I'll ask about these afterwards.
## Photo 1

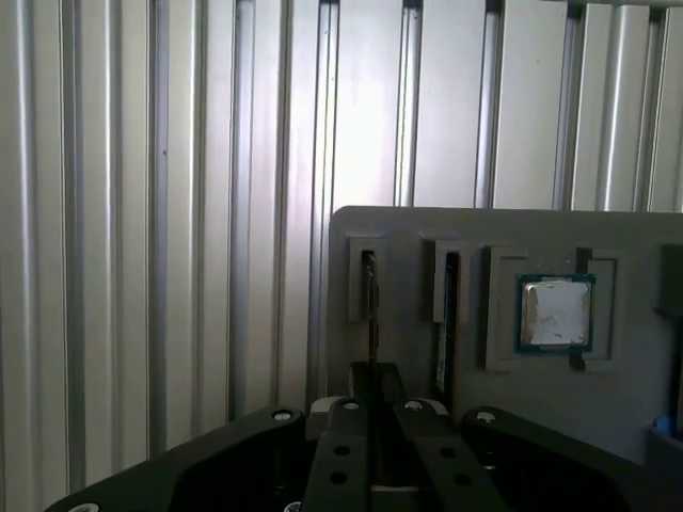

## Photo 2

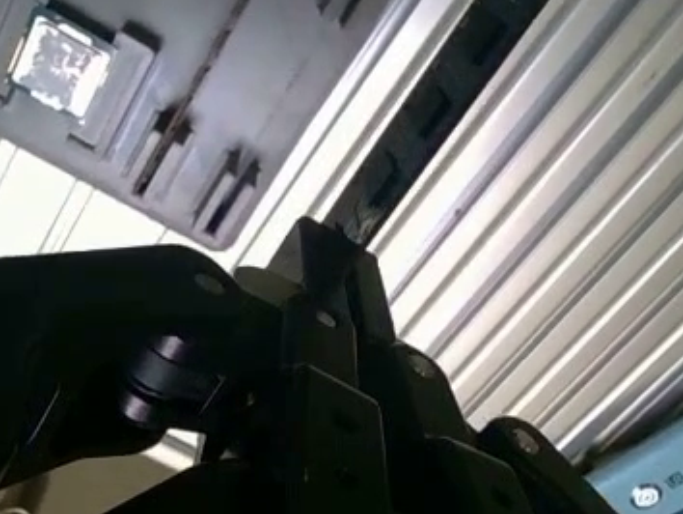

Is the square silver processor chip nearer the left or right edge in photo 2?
left
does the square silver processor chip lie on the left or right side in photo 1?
right
